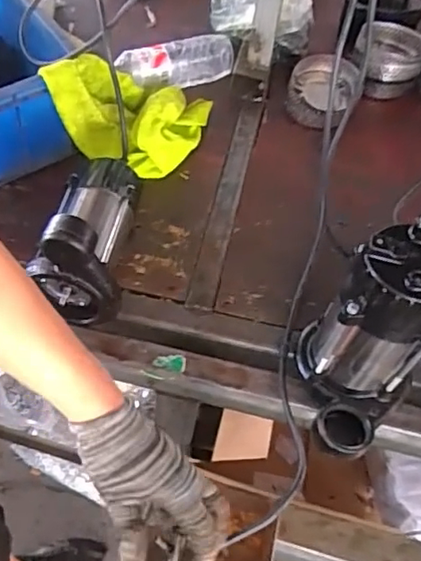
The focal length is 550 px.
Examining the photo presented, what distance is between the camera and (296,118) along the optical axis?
0.893 metres

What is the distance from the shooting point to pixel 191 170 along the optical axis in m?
0.830

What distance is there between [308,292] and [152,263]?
199mm

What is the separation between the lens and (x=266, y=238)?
773 millimetres

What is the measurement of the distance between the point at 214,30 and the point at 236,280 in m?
0.439

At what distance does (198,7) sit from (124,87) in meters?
0.410

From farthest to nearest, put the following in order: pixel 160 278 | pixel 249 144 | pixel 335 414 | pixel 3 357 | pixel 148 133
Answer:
1. pixel 249 144
2. pixel 148 133
3. pixel 160 278
4. pixel 335 414
5. pixel 3 357

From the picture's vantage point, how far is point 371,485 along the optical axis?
1.315 m

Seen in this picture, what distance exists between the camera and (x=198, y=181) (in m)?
0.822

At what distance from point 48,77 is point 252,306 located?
0.391 meters

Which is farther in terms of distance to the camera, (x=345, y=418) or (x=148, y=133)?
(x=148, y=133)

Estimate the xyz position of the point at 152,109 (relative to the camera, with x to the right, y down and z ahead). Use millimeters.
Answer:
(-89, -236, 792)

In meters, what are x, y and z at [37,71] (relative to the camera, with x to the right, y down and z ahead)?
(-0.226, -0.266, 0.703)

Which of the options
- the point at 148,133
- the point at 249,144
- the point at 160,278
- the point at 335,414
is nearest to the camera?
the point at 335,414

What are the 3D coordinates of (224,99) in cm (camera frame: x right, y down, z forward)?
(1.0, -28.9, 94.7)

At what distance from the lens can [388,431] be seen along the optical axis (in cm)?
63.4

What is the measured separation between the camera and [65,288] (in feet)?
2.072

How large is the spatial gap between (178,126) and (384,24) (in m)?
0.358

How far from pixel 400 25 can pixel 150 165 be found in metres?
0.451

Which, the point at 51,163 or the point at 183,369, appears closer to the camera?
the point at 183,369

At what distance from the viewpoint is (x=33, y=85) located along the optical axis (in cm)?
70.6

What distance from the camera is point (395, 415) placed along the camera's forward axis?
633 millimetres
